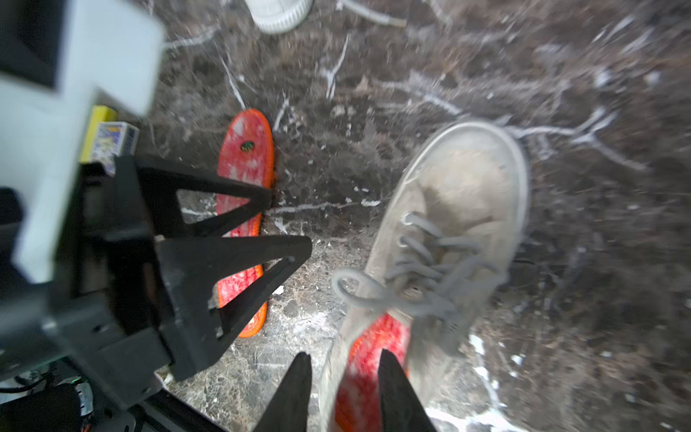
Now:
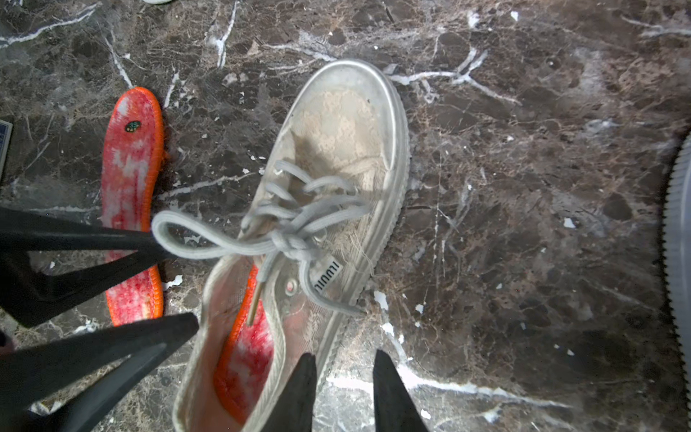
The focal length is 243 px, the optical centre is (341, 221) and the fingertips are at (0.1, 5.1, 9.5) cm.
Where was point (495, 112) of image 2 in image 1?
[618, 178]
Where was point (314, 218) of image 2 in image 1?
[458, 282]
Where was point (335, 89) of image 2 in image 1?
[466, 150]
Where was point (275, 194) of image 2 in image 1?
[412, 248]
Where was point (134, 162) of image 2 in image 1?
[249, 180]
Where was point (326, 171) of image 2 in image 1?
[447, 223]
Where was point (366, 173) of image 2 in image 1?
[493, 235]
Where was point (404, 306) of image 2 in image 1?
[500, 354]
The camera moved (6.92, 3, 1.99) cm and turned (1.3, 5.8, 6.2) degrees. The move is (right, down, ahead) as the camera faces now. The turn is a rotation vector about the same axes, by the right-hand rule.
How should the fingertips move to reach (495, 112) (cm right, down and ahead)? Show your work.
Same point in image 1: (618, 178)
Lens distortion: small
With the camera's turn undone = (618, 178) rotated by (-1.3, -5.8, -6.2) degrees = (561, 162)
Shift in x = 561 − 495 = 66 px
Pixels from centre = 561 − 341 = 220 px
Depth = (focal length × move right − pixels from centre × move ahead) / shift = (243 × 6.92 − 220 × 1.99) / 66 = (1681.56 − 437.8) / 66 = 1243.76 / 66 = 18.8 cm
Right of the camera ≈ 11.9 cm
Down from the camera ≈ -7.9 cm
Offset = (right, down, depth) − fingertips = (11.9, -7.9, 18.8) − (0.1, 5.1, 9.5) = (11.8, -13.0, 9.3) cm
Between the fingers? no
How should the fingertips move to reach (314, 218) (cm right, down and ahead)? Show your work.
Same point in image 1: (458, 282)
Lens distortion: small
With the camera's turn undone = (458, 282) rotated by (-1.3, -5.8, -6.2) degrees = (435, 274)
Shift in x = 435 − 314 = 121 px
Pixels from centre = 435 − 341 = 94 px
Depth = (focal length × move right − pixels from centre × move ahead) / shift = (243 × 6.92 − 94 × 1.99) / 121 = (1681.56 − 187.06) / 121 = 1494.5 / 121 = 12.4 cm
Right of the camera = (x − centre x) × depth / focal length = (314 − 341) × 12.4 / 243 = -1.4 cm
Down from the camera = (y − centre y) × depth / focal length = (218 − 221) × 12.4 / 243 = -0.2 cm
Offset = (right, down, depth) − fingertips = (-1.4, -0.2, 12.4) − (0.1, 5.1, 9.5) = (-1.5, -5.3, 2.9) cm
Between the fingers? no
